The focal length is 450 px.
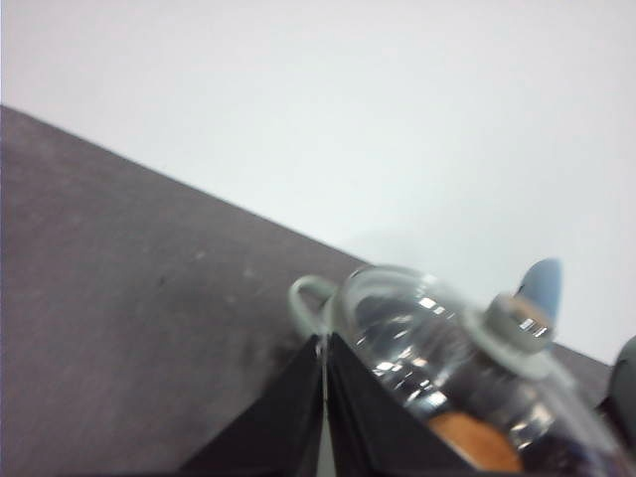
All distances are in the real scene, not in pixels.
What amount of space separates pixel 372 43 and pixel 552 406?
1.738 feet

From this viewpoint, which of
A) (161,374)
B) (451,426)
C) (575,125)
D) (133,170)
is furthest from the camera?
(575,125)

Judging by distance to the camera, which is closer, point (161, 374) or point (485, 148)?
point (161, 374)

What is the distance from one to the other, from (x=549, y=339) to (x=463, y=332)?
5.6 cm

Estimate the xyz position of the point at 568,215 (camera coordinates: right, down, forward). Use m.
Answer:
(0.441, -0.042, 0.841)

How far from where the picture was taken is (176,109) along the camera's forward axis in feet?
2.240

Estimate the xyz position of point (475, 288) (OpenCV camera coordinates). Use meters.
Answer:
(0.286, 0.101, 0.895)

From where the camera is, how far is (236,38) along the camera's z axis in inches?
25.43

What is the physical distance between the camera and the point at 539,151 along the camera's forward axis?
0.776 meters

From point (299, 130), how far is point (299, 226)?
0.551 feet

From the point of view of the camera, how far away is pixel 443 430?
329 mm

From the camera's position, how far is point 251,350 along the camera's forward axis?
1.502 ft

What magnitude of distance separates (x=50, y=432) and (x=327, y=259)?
50.6cm

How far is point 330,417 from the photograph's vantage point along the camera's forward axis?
102mm

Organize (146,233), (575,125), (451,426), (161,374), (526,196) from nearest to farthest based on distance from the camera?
1. (451,426)
2. (161,374)
3. (146,233)
4. (575,125)
5. (526,196)

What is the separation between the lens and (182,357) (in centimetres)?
40.3

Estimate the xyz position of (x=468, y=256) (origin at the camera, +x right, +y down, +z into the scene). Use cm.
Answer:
(26.2, 3.6, 86.0)

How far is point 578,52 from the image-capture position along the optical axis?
706mm

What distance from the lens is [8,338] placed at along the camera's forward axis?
0.333m

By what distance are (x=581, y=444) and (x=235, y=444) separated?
1.280 feet

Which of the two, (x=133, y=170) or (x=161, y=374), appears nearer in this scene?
(x=161, y=374)

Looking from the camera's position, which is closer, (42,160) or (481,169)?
(42,160)

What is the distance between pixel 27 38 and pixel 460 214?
2.358ft
